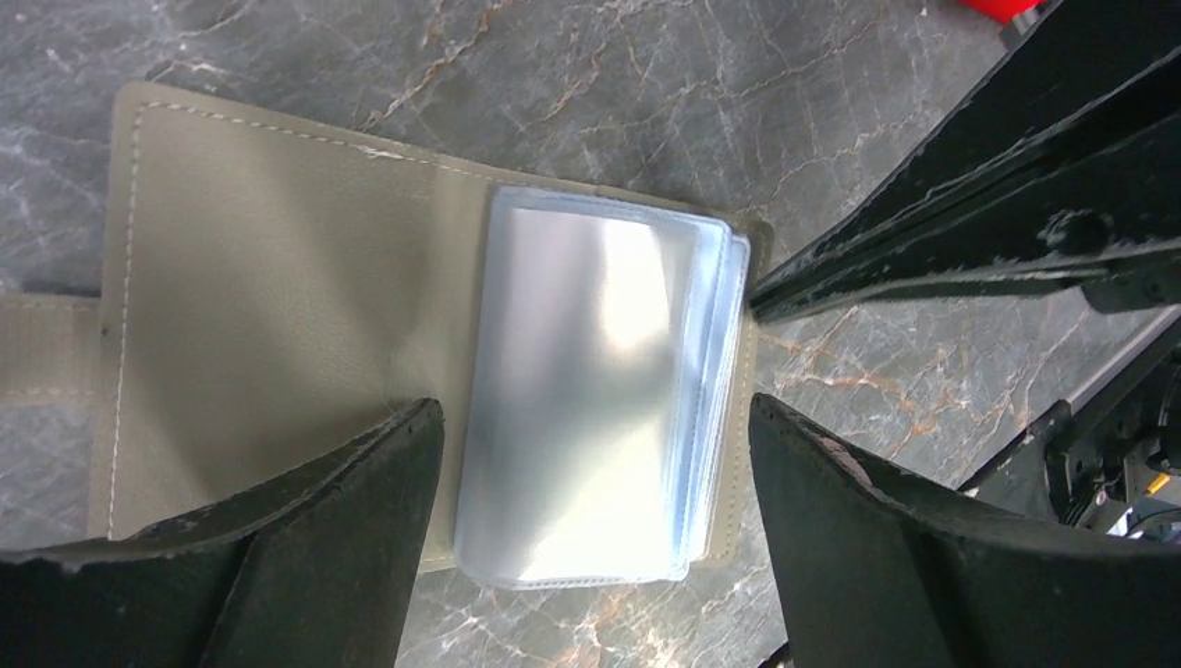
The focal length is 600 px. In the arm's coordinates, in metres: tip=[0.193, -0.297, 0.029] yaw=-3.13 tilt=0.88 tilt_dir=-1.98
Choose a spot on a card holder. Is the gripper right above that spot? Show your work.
Card holder: at (293, 263)
Going straight down, the gripper lands at: (592, 410)
Error right in the image ≈ -0.065 m
Error up in the image ≈ 0.037 m
Image right, in the arm's axes = (cos(yaw), sin(yaw)) = (cos(-3.13), sin(-3.13)) = (-1.000, -0.012)
Image up, in the arm's axes = (-sin(yaw), cos(yaw)) = (0.012, -1.000)
Move = error right · image right + error up · image up = -0.065 · (-1.000, -0.012) + 0.037 · (0.012, -1.000) = (0.065, -0.036) m
New position = tip + move = (0.193, -0.297) + (0.065, -0.036) = (0.258, -0.333) m
Distance to move = √(0.065² + (-0.036)²) = 0.074 m
Lined up (within 0.02 m)? 0.074 ≥ 0.02, so no
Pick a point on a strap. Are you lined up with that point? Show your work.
Strap: at (46, 320)
Going straight down, the gripper lands at: (592, 410)
Error right in the image ≈ -0.109 m
Error up in the image ≈ 0.026 m
Image right, in the arm's axes = (cos(yaw), sin(yaw)) = (cos(-3.13), sin(-3.13)) = (-1.000, -0.012)
Image up, in the arm's axes = (-sin(yaw), cos(yaw)) = (0.012, -1.000)
Move = error right · image right + error up · image up = -0.109 · (-1.000, -0.012) + 0.026 · (0.012, -1.000) = (0.109, -0.025) m
New position = tip + move = (0.193, -0.297) + (0.109, -0.025) = (0.302, -0.322) m
Distance to move = √(0.109² + (-0.025)²) = 0.112 m
Lined up (within 0.02 m)? 0.112 ≥ 0.02, so no
